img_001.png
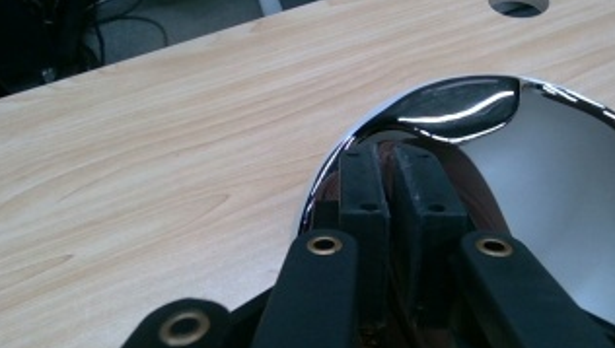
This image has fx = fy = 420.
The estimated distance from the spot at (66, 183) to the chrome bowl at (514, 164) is 28.4 cm.
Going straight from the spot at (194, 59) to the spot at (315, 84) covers 11.4 cm.
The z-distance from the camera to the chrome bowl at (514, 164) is 17.0 cm.
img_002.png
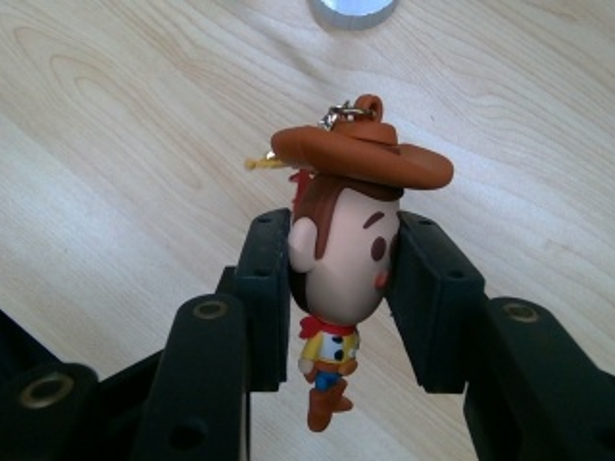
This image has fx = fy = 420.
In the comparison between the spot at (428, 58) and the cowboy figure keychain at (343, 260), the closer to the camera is the cowboy figure keychain at (343, 260).
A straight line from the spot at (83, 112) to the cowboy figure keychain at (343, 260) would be 23.9 cm long.
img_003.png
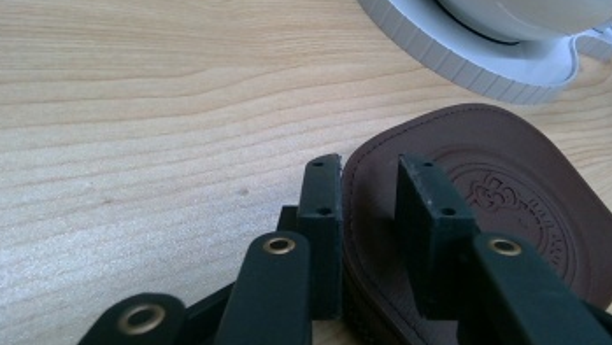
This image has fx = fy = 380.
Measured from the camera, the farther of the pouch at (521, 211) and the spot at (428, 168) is the pouch at (521, 211).
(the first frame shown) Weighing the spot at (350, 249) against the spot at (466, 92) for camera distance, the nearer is the spot at (350, 249).
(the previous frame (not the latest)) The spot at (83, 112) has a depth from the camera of 25.8 cm.
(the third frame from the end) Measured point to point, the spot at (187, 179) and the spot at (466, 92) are 20.3 cm apart.
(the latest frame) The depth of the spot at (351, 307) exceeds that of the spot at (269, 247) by 2.1 cm.
